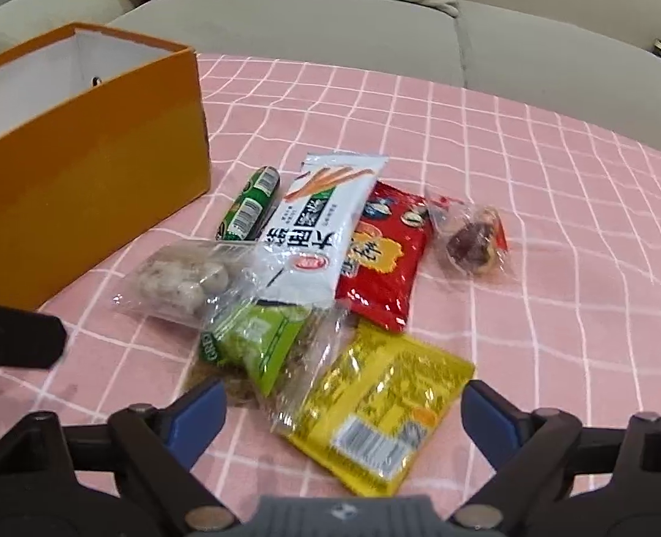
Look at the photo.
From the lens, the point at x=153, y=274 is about 247 mm away.
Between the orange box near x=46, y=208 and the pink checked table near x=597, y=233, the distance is 395 mm.
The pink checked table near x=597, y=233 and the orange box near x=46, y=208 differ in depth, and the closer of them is the orange box.
